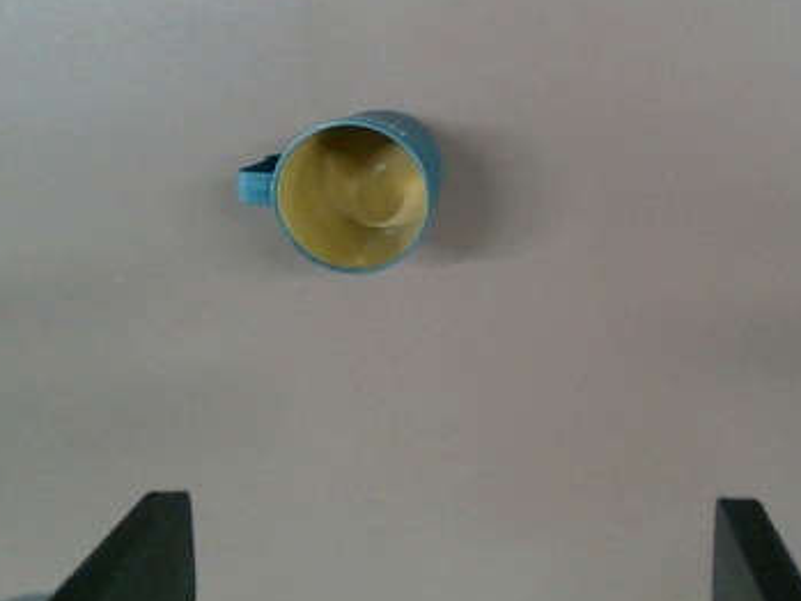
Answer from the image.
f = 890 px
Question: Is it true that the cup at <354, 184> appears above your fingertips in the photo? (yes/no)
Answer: yes

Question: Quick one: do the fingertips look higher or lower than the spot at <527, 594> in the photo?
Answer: higher

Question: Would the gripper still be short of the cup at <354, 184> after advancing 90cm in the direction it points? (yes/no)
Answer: no

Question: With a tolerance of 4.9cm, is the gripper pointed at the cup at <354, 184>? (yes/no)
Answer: no

